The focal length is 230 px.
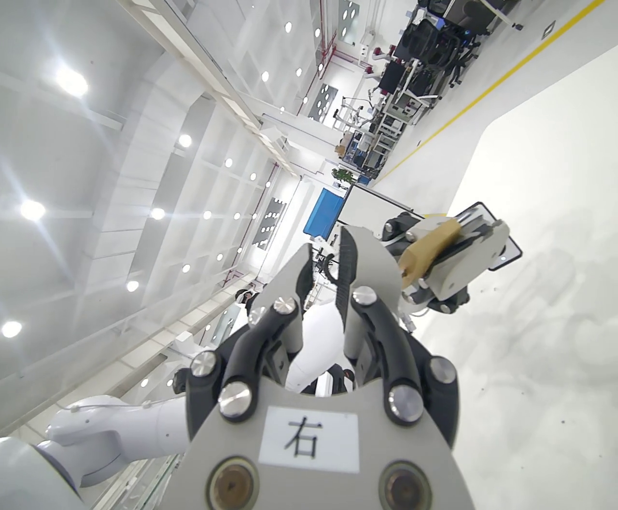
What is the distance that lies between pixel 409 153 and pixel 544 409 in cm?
480.8

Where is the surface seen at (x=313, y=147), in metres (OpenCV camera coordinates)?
(0.053, -2.203, 5.287)

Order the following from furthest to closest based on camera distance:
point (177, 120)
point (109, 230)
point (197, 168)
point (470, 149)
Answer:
point (197, 168), point (177, 120), point (109, 230), point (470, 149)

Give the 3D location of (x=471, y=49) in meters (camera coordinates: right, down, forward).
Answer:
(2.338, -2.815, 3.119)

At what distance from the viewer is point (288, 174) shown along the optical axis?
20.618 ft

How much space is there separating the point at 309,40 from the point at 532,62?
5.005 metres

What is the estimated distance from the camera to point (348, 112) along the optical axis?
19.086 ft

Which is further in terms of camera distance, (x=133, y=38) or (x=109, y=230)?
(x=109, y=230)

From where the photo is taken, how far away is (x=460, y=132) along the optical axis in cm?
251.3

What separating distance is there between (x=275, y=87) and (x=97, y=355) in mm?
5954

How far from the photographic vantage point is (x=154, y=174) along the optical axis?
325.8cm

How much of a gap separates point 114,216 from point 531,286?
398.4 cm

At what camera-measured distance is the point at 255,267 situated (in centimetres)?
631.8

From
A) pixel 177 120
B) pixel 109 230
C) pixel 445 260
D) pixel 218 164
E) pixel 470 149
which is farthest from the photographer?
pixel 218 164

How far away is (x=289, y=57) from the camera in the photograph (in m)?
4.945

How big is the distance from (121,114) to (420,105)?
4.843 m

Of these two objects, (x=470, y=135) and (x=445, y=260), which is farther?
(x=470, y=135)

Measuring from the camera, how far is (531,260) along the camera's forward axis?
0.263 m

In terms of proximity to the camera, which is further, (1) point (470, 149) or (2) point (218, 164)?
(2) point (218, 164)

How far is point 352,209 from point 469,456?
1918 millimetres

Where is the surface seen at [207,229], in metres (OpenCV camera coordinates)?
(-2.228, -0.281, 4.920)

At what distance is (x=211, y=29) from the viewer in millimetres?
2969

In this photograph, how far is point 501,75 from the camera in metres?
2.061
